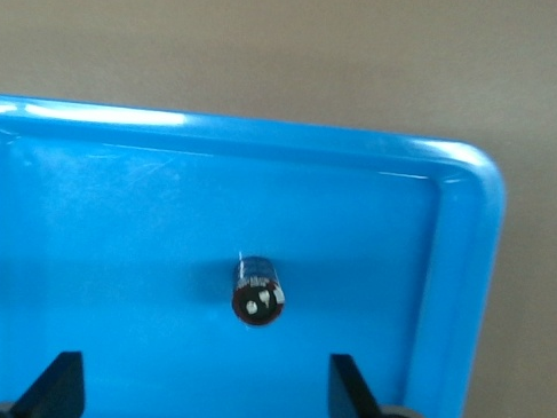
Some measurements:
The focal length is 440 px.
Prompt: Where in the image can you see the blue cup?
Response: not in view

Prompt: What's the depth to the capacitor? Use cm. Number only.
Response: 25.1

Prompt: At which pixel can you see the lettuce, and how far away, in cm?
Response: no lettuce in this image

